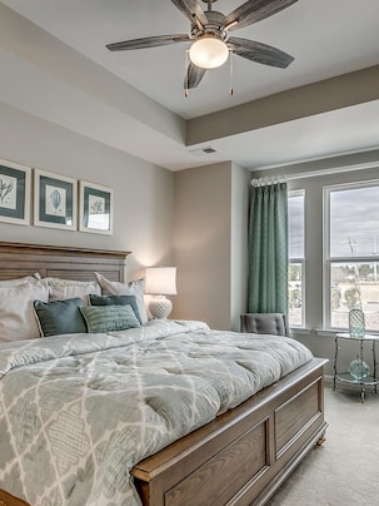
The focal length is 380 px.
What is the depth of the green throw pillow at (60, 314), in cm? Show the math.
Endpoints: (34, 309), (83, 304)
Real size ≈ 35.3 cm
Size in the image = √((83 - 34)² + (309 - 304)²) = 49 px
Depth = focal length × real size / size in the image = 380 × 35.3 / 49 = 273.8 cm
